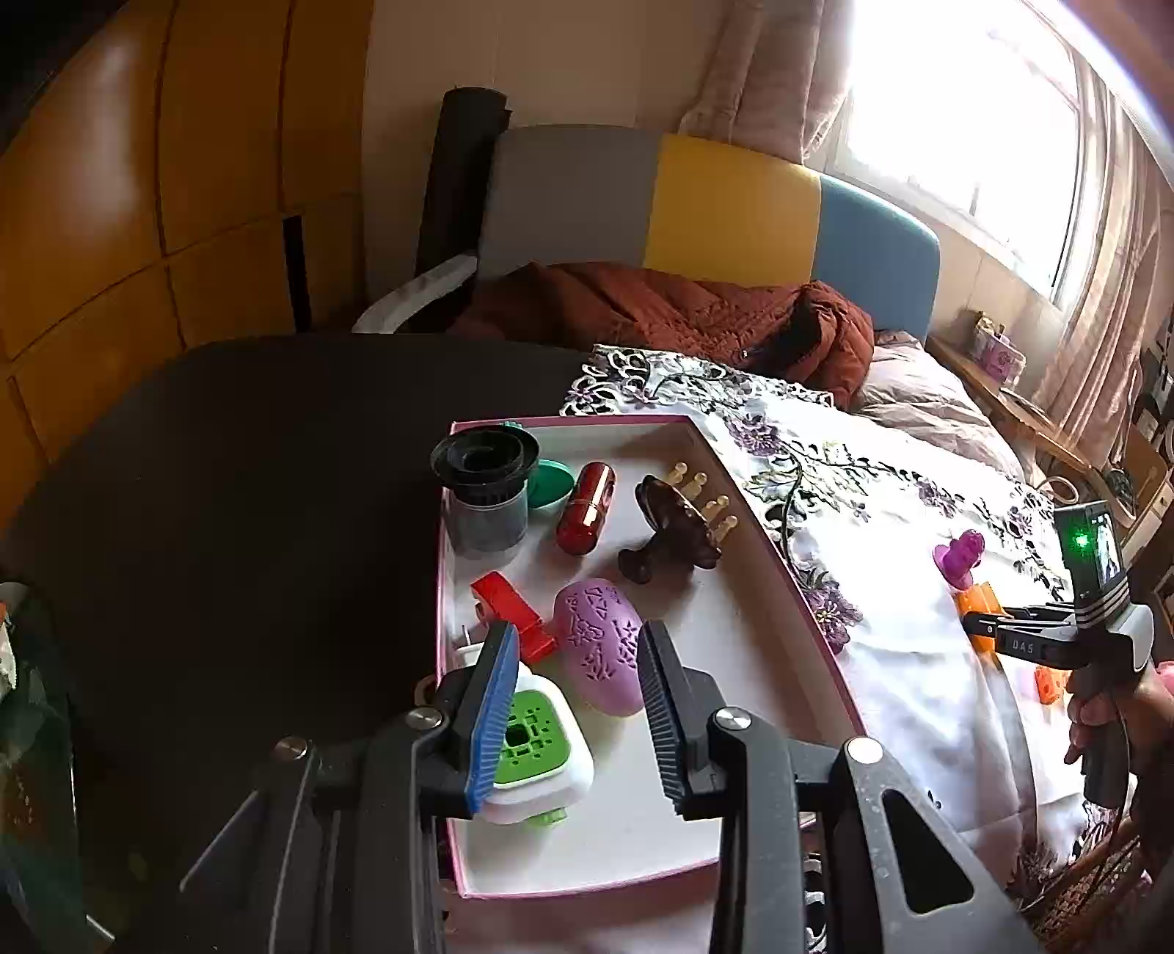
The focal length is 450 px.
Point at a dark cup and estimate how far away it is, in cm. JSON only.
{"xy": [485, 492], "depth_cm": 23.0}
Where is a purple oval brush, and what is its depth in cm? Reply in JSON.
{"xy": [599, 646], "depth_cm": 19.9}
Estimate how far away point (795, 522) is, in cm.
31.8
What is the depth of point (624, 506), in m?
0.311
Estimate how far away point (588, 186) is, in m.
0.799
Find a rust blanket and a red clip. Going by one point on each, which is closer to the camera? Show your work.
Rust blanket: at (661, 316), depth ≈ 71.0 cm
Red clip: at (514, 606), depth ≈ 20.8 cm
Compare the depths: 20.8 < 71.0
Answer: red clip
